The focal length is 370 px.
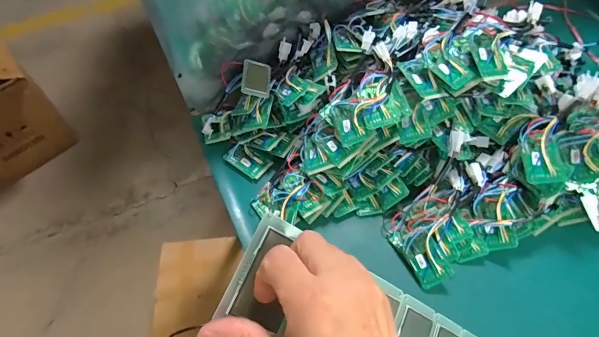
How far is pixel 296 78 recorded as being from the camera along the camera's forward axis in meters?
0.633

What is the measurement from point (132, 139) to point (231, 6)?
1129 mm

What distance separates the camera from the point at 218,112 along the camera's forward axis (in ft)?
2.274

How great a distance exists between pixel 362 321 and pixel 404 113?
431mm

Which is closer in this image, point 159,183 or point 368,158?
point 368,158

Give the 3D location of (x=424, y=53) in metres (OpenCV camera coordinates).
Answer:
(0.195, -0.180, 0.573)

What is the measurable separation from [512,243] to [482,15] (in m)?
0.369

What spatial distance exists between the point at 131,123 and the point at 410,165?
4.771ft

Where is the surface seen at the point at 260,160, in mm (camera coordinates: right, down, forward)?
(-71, -15, 665)

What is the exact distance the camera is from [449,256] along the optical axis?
0.538 meters

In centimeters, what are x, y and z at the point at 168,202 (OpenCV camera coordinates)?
(-56.2, 14.6, 157.5)

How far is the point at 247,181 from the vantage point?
65.0 centimetres

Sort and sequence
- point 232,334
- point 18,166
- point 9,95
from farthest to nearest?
point 18,166 → point 9,95 → point 232,334

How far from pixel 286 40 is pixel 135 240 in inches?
47.39

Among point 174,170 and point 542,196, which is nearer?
point 542,196

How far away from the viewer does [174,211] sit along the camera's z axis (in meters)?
1.577

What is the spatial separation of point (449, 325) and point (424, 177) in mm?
300

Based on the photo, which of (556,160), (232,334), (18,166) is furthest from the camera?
(18,166)

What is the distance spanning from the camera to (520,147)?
0.560 metres

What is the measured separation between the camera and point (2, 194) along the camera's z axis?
1.625 meters

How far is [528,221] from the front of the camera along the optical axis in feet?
1.802

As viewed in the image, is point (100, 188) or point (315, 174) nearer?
point (315, 174)

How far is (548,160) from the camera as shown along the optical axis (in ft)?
1.770
